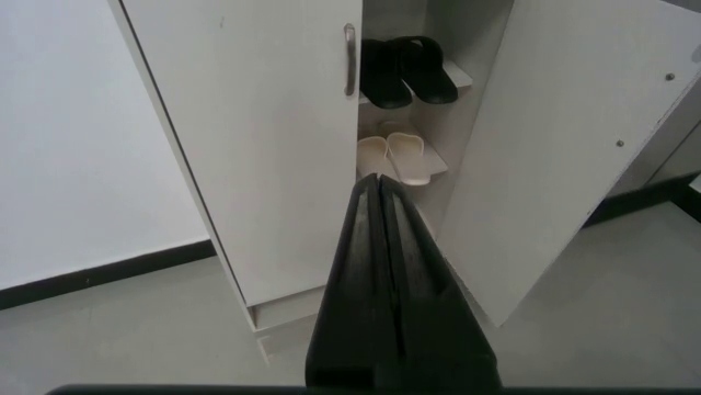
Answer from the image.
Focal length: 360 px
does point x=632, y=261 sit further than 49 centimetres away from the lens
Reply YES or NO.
YES
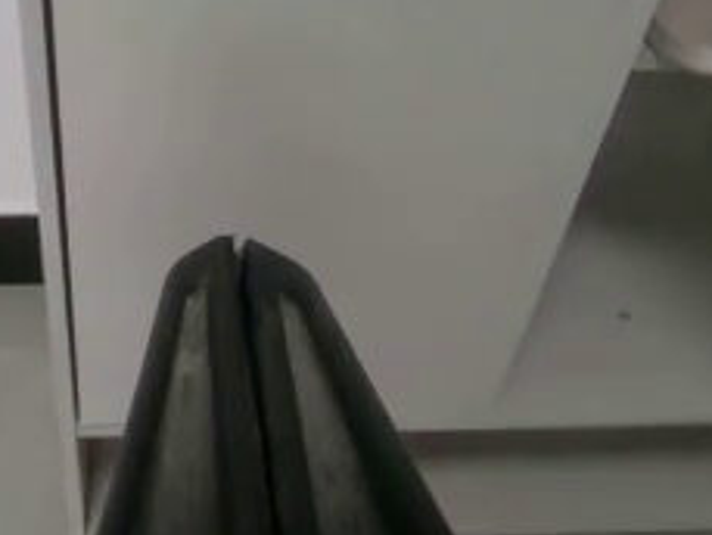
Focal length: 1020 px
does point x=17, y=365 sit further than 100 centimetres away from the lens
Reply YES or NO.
NO
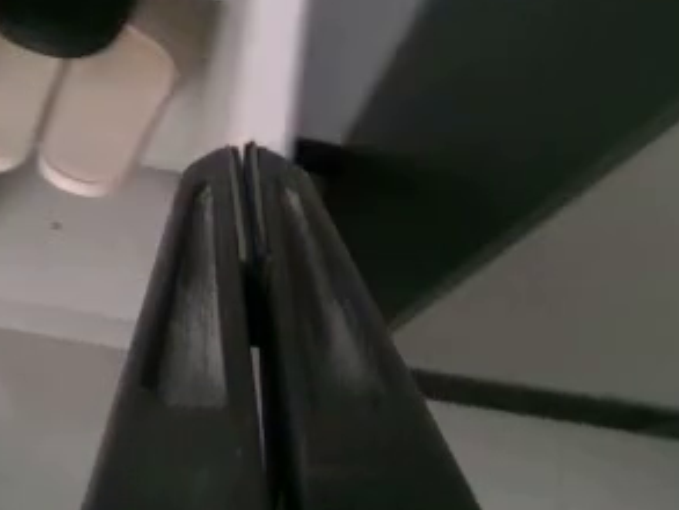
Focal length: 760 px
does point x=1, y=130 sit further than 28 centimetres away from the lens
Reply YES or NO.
YES
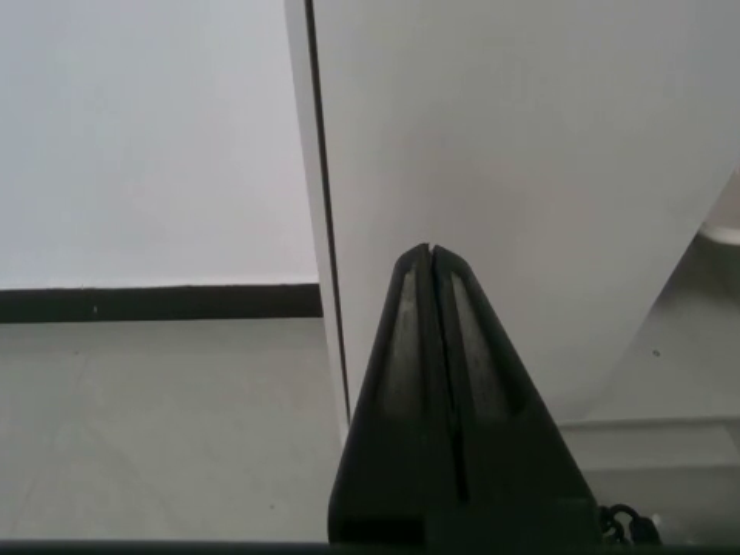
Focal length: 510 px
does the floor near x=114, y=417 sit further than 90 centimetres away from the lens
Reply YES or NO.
NO
